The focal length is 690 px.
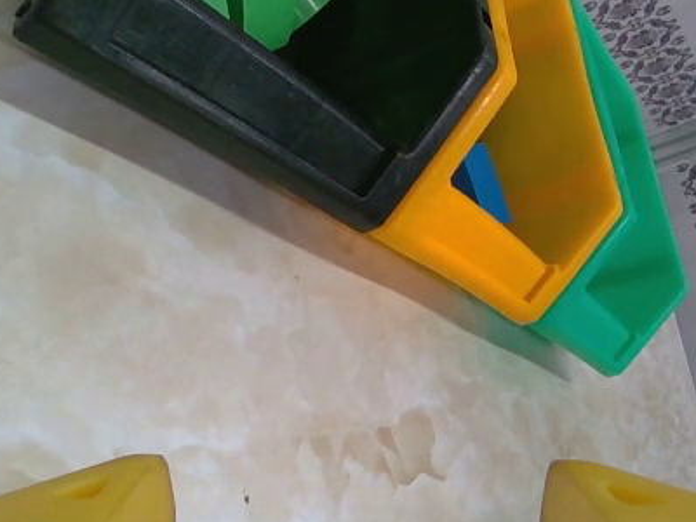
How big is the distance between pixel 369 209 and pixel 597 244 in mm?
135

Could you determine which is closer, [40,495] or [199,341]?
[40,495]

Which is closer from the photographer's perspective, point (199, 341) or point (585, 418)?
point (199, 341)

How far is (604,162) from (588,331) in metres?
0.089

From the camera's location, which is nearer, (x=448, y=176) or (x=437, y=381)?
(x=448, y=176)

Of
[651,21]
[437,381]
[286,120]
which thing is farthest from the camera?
[651,21]

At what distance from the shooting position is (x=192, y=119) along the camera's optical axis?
0.168 m

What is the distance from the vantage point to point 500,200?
308 mm

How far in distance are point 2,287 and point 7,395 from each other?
23mm

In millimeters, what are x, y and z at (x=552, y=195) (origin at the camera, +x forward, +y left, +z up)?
(312, -94, 30)

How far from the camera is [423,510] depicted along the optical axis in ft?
0.816

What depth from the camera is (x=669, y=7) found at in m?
0.666

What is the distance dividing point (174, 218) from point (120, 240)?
0.82 inches

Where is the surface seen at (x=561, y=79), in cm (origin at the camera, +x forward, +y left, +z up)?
(32.9, -10.4, 8.8)

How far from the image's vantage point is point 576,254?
29.7 centimetres

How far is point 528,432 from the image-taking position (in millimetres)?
343

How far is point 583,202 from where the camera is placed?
302 millimetres

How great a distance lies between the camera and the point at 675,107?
2.730 feet

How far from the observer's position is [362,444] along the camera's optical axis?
232 millimetres

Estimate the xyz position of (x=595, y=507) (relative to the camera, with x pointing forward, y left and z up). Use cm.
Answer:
(7.6, -2.7, -2.7)

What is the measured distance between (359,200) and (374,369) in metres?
0.072

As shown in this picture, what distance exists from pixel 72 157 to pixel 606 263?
332mm

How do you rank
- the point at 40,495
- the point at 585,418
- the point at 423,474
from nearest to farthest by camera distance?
1. the point at 40,495
2. the point at 423,474
3. the point at 585,418
